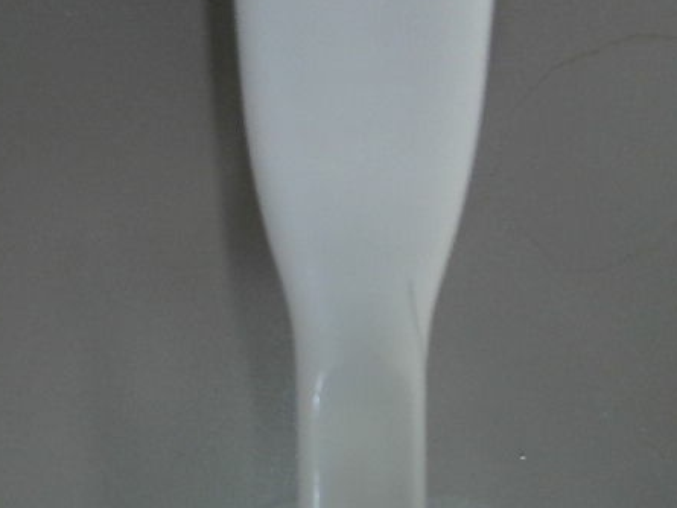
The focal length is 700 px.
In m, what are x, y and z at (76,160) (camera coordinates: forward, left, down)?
(0.193, 0.073, -0.026)

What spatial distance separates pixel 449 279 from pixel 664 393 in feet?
0.297

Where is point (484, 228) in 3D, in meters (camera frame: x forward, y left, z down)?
(0.214, -0.044, -0.007)

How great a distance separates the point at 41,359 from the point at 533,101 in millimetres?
168

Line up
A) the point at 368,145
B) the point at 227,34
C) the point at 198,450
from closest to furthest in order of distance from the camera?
the point at 368,145 < the point at 227,34 < the point at 198,450

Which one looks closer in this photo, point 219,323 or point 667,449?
point 219,323

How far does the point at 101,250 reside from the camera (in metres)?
0.205

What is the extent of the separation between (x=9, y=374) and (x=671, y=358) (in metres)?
0.217

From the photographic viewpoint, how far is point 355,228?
16.8 cm

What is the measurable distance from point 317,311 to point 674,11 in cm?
12.4

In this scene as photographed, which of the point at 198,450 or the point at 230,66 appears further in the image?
the point at 198,450

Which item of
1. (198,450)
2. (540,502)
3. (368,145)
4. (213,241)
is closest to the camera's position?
(368,145)

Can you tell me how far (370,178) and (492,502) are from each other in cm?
15.2

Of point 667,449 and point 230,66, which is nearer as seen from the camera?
point 230,66

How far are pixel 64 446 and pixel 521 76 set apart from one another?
0.186 m

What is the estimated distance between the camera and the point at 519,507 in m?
0.262

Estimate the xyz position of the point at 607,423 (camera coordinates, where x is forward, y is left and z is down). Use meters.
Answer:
(0.249, -0.094, 0.059)

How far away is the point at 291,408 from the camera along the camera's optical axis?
235mm

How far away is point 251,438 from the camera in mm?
239

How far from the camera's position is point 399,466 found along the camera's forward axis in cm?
17.5

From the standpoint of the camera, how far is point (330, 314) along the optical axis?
171 millimetres

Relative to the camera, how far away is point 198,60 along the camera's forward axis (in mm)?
186

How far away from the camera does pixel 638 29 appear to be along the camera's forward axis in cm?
19.4
